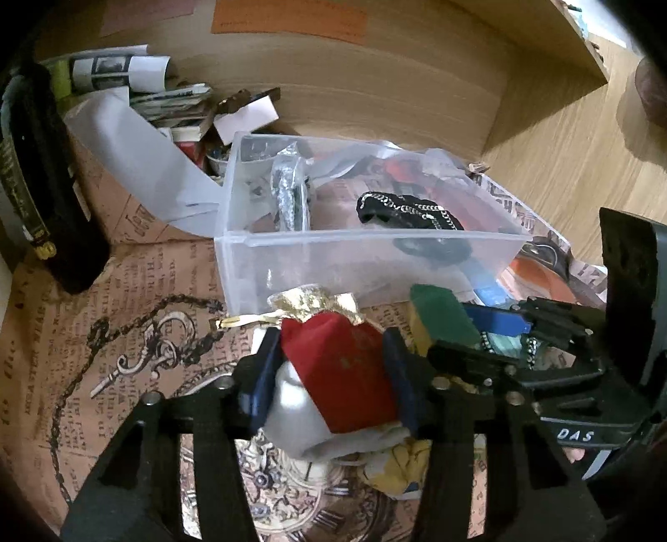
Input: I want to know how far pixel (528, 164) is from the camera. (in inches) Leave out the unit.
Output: 13.2
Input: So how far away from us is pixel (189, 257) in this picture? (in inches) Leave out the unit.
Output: 7.5
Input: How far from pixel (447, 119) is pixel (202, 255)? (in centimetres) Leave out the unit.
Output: 44.9
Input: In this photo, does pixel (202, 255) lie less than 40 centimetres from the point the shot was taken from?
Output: Yep.
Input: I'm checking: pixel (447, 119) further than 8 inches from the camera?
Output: Yep.
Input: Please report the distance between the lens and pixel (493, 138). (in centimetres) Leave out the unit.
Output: 39.9
